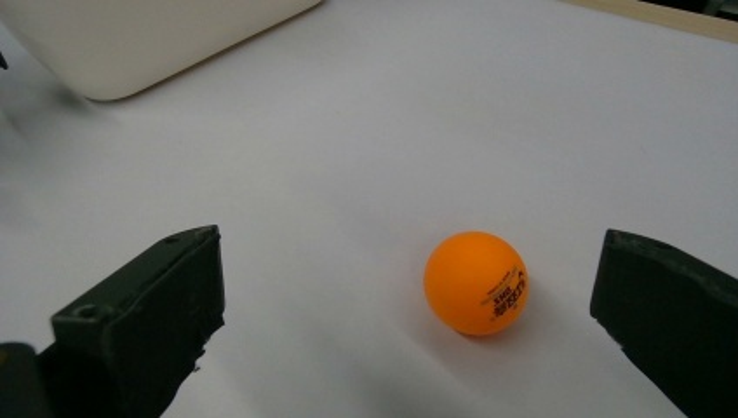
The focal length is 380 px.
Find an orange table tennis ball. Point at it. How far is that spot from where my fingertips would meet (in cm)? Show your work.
Where the fingertips would meet: pixel (398, 238), depth ≈ 11.2 cm
Orange table tennis ball: pixel (476, 267), depth ≈ 13.5 cm
Forward = object depth − fingertip depth = 13.5 − 11.2 = 2.3 cm
Right of the fingertips ≈ 3.0 cm
Down from the fingertips ≈ 1.2 cm
Total distance = √(forward² + right² + down²) = √(2.3² + 3.0² + 1.2²) = 4.0 cm
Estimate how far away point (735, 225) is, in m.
0.175
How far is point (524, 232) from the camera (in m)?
0.182
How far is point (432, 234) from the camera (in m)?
0.185
